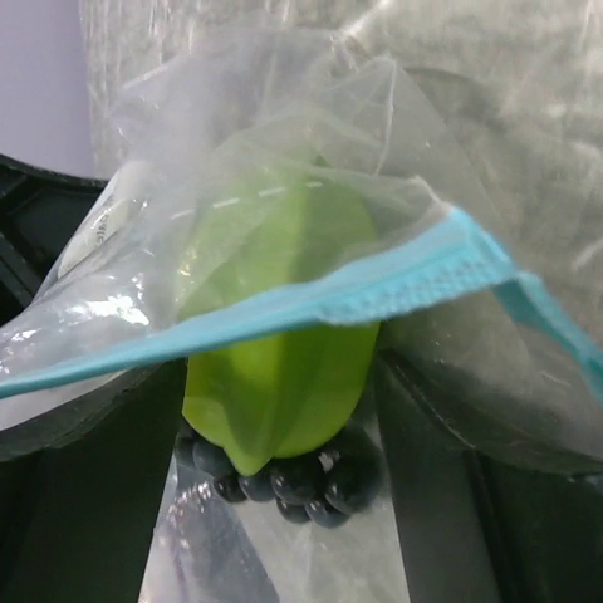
The gap from the gripper tips to the green fake fruit is around 2 cm.
